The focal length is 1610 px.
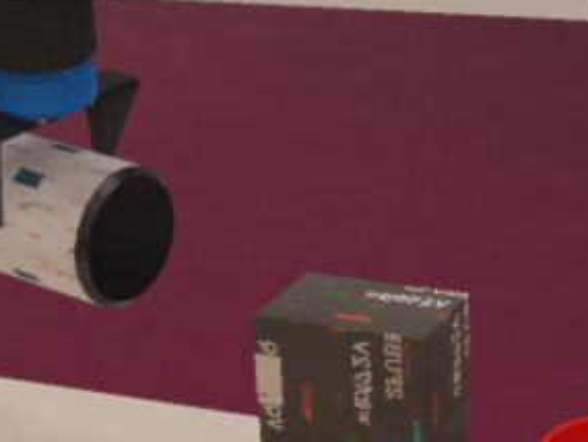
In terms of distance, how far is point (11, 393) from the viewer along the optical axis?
118.5 centimetres

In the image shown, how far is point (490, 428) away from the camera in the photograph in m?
2.614

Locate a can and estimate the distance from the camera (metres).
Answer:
[64,222], 0.795 metres

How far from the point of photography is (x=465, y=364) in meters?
0.877

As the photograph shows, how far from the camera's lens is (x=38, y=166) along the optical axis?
0.820 metres

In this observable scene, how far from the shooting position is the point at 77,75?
2.624 ft

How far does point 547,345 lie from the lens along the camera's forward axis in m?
2.915
